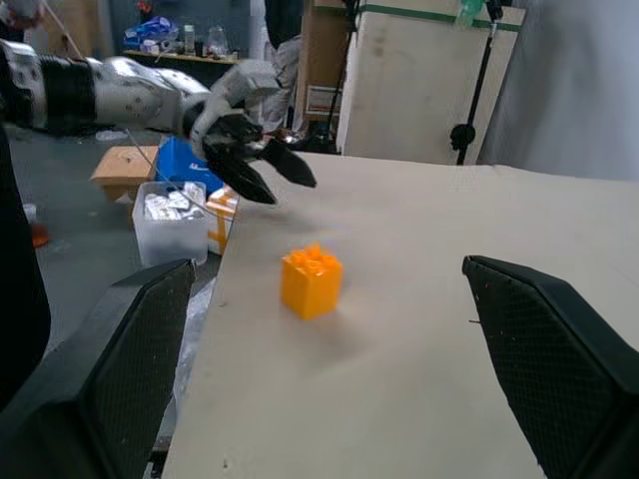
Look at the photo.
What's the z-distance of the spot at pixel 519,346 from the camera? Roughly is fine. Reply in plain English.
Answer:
About 8 centimetres from the camera.
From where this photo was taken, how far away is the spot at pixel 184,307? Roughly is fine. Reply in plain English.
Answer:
Around 9 centimetres.
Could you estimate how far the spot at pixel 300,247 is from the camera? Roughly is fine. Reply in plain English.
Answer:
Around 36 centimetres.
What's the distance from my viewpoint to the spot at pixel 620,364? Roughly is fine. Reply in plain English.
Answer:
About 6 centimetres.
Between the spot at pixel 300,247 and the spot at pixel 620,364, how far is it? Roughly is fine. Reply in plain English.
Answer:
roughly 31 centimetres
